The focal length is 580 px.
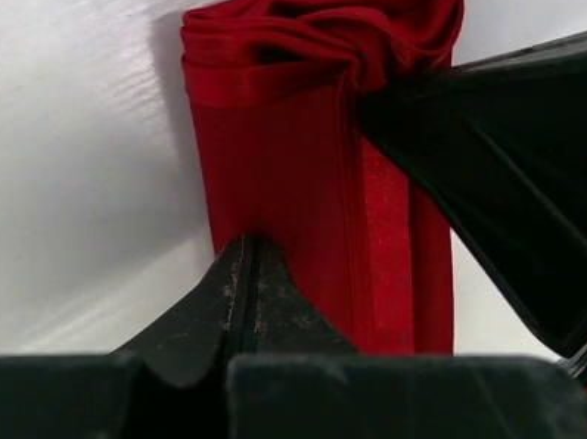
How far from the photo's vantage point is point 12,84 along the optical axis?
123 millimetres

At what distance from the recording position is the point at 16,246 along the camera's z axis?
139 millimetres

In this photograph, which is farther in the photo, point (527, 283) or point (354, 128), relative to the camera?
point (354, 128)

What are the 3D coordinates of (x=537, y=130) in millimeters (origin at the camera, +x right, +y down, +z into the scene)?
(49, -18, 115)

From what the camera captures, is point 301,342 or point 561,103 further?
point 561,103

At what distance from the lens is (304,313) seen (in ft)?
0.313

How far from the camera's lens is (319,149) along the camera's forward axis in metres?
0.152

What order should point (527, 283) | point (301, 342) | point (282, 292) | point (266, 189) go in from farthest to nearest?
point (266, 189) > point (527, 283) > point (282, 292) > point (301, 342)

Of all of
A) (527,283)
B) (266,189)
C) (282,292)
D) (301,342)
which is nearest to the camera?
(301,342)

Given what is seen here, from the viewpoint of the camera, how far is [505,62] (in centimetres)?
12.2

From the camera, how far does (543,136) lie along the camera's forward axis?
11.5 cm

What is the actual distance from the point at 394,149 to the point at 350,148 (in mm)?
13

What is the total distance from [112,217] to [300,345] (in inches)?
3.29

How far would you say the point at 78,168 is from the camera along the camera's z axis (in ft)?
0.453

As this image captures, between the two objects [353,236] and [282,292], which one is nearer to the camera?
[282,292]

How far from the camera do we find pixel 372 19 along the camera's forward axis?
0.136m

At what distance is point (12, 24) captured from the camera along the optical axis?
0.386 feet

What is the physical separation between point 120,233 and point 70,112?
0.035 metres

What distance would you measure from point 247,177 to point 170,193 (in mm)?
23

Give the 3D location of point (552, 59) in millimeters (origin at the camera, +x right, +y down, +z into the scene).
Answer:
(48, -30, 106)

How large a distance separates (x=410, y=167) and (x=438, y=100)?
21 millimetres

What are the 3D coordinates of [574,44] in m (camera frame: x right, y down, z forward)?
(0.056, -0.035, 0.114)

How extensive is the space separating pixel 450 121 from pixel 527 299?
0.043 metres
